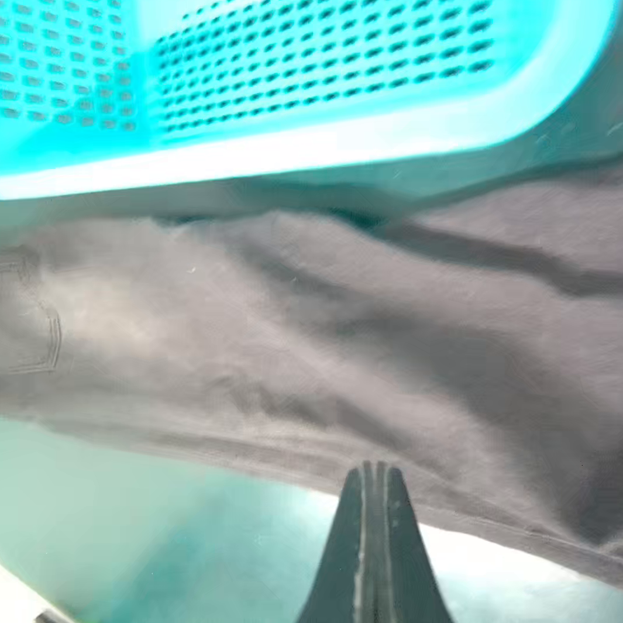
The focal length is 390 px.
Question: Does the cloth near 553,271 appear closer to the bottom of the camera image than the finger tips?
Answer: No.

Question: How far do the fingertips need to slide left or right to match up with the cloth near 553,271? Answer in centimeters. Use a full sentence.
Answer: The lateral move that lines the hand up with the cloth near 553,271 is 9.6 cm to the right.

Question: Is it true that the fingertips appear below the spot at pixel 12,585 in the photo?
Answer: No.

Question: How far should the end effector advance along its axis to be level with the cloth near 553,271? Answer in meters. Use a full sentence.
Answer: The forward offset of the cloth near 553,271 from the gripper's fingertips along the gripper's pointing direction is 0.114 m.

